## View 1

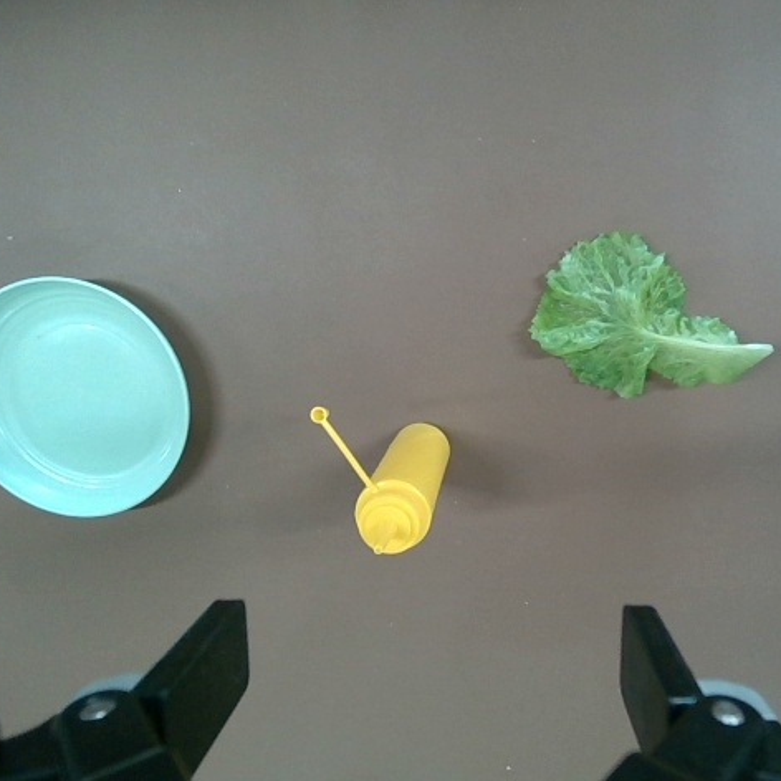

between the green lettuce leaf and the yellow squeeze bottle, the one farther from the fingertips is the green lettuce leaf.
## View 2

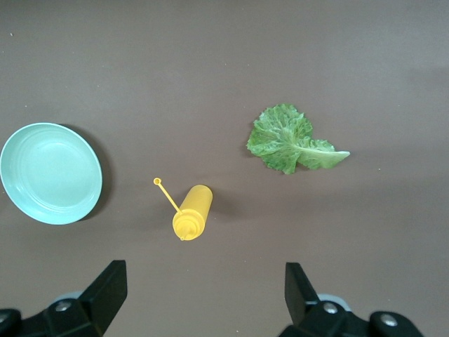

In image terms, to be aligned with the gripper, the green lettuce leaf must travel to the left.
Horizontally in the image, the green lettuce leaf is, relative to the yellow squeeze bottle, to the right.
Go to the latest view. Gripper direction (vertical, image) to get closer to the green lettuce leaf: up.
